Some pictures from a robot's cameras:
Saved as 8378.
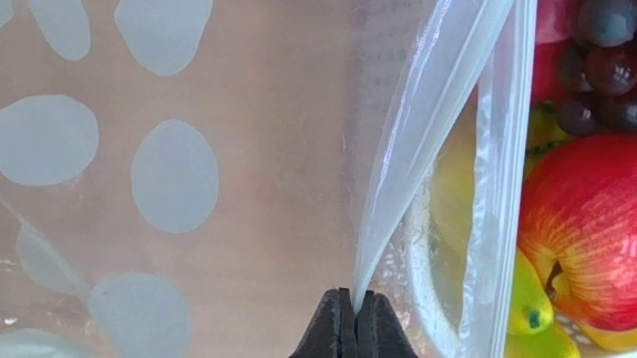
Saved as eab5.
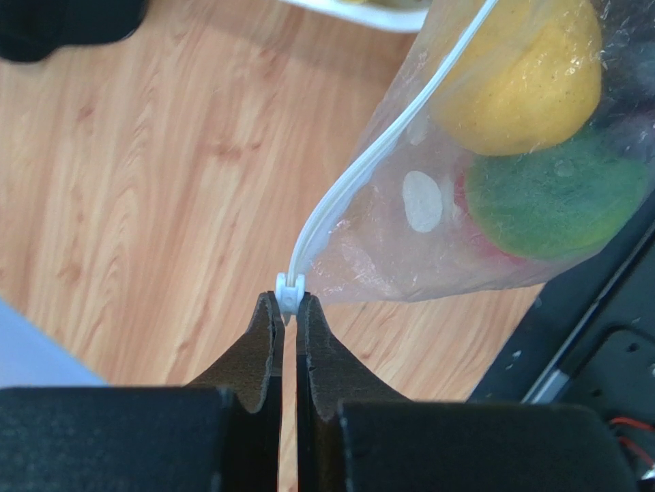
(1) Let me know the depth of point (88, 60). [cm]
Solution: 44
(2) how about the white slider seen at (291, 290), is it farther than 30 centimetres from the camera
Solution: No
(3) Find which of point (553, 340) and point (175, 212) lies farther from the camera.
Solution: point (175, 212)
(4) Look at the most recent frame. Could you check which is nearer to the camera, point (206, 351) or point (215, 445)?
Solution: point (215, 445)
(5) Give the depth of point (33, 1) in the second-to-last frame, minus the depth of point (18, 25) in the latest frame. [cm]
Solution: -11
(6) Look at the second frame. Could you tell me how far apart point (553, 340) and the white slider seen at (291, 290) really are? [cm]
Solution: 28
